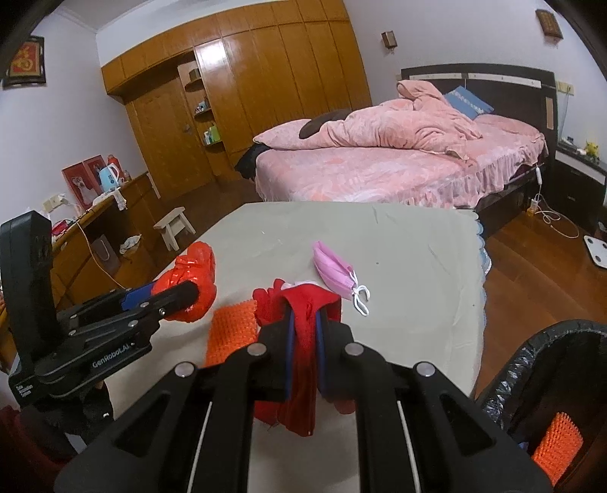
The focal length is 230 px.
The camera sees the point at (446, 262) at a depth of 278 millimetres.
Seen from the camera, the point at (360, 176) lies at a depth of 742 millimetres.
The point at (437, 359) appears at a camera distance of 181 millimetres.
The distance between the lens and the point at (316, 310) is 105 millimetres.
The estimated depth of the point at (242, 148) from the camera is 2851 millimetres.
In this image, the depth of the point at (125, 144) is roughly 2380 millimetres.
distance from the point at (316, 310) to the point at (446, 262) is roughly 256 millimetres
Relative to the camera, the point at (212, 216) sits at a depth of 2178 millimetres.
